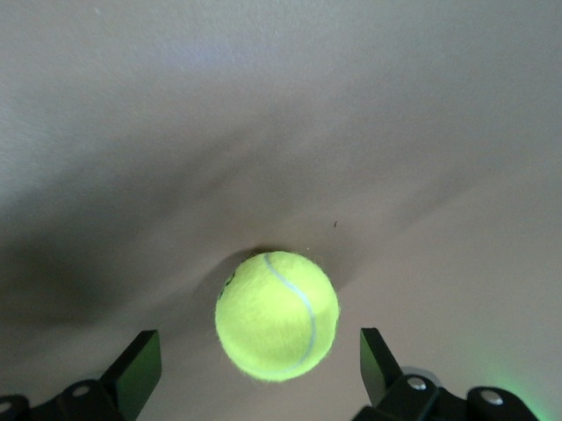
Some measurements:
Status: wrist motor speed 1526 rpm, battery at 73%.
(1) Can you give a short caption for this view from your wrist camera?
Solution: Tennis ball near a gripper's fingers
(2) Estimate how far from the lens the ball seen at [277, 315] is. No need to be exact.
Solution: 16 centimetres
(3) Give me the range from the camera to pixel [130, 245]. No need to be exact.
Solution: 19 centimetres
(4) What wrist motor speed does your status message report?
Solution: 1526 rpm
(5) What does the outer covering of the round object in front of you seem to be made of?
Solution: It seems to be made of fuzzy felt.
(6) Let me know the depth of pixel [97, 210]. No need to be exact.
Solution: 18 centimetres
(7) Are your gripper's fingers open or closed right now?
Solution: Open
